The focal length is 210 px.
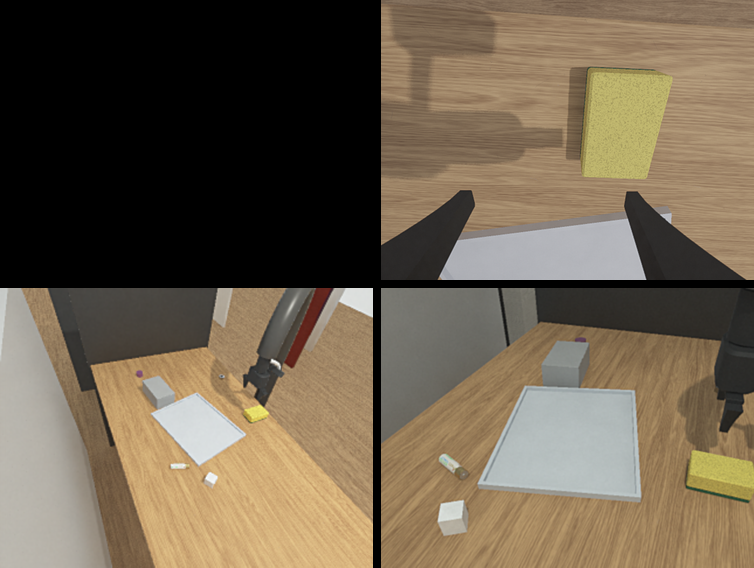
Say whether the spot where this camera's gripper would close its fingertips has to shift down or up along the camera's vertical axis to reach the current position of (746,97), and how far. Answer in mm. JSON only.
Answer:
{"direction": "up", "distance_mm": 72}

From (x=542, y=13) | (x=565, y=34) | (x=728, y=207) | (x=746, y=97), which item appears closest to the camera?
(x=565, y=34)

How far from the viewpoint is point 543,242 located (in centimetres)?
27.1

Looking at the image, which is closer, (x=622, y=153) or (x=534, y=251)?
(x=622, y=153)

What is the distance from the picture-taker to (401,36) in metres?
0.167

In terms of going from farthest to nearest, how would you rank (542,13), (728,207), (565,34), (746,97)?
1. (542,13)
2. (728,207)
3. (746,97)
4. (565,34)

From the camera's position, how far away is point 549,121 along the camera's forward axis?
199 mm

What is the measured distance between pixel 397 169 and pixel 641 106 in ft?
0.845

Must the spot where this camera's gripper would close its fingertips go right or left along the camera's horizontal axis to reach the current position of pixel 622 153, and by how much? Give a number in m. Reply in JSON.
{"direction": "right", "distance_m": 0.057}

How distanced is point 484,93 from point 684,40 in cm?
17.6

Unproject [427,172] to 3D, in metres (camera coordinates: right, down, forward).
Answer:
(-0.153, 0.036, 0.226)

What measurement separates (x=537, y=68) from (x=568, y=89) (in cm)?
3.3

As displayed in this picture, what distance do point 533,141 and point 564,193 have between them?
0.074 meters

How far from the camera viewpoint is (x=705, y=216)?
10.01 inches

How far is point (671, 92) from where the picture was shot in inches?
7.32

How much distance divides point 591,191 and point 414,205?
21.3 cm

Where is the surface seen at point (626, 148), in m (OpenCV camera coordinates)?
(0.049, 0.007, 0.172)

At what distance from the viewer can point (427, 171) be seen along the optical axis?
22.5 cm

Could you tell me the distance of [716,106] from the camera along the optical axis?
0.628 ft

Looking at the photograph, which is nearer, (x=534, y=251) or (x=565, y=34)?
(x=565, y=34)

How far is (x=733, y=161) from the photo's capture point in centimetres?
21.8

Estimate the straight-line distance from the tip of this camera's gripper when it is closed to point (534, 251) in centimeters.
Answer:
20.5

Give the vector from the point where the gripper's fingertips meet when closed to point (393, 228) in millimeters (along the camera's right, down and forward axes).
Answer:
(-214, 81, 148)

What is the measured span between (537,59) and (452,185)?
0.171 meters

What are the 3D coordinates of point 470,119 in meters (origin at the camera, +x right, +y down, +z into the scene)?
(-0.094, -0.019, 0.198)

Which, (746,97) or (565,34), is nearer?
(565,34)

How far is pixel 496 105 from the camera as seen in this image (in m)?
0.192
